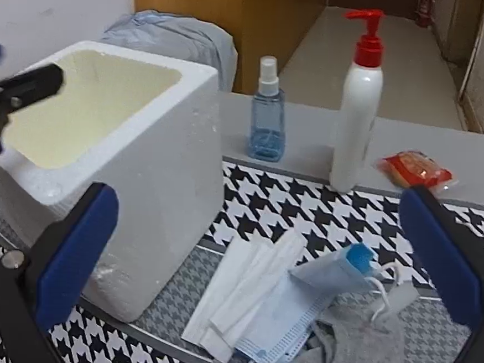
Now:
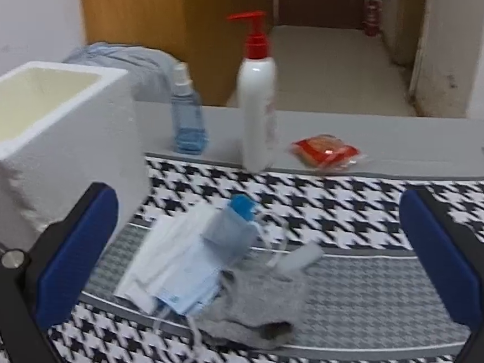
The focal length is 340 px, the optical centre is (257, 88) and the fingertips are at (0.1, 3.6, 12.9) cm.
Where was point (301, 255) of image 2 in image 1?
[396, 299]
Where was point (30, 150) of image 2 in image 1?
[101, 175]
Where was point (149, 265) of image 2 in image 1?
[230, 308]
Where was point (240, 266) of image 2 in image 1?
[336, 314]
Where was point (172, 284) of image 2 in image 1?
[257, 332]
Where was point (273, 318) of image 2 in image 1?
out of view
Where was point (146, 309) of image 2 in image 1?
[221, 358]
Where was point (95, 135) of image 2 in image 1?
[174, 153]
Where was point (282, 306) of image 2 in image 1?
out of view
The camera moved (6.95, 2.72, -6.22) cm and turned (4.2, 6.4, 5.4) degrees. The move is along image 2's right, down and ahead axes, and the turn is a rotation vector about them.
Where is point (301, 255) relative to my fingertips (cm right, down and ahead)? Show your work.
Match in image 1: (396, 299)
Lens distortion: too large to triangulate
Estimated depth ≈ 29.2 cm
Right of the camera ≈ 4.1 cm
Down from the camera ≈ 15.9 cm
From the fingertips = (right, down, depth) − fingertips = (4.1, 15.9, 29.2) − (0.1, 3.6, 12.9) = (4.0, 12.3, 16.3) cm
Would the fingertips close on that exact spot? no
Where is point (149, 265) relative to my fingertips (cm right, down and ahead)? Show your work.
Match in image 1: (230, 308)
Lens distortion: too large to triangulate
Estimated depth ≈ 26.3 cm
Right of the camera ≈ -9.7 cm
Down from the camera ≈ 15.8 cm
From the fingertips = (right, down, depth) − fingertips = (-9.7, 15.8, 26.3) − (0.1, 3.6, 12.9) = (-9.8, 12.2, 13.4) cm
Would the fingertips close on that exact spot? no
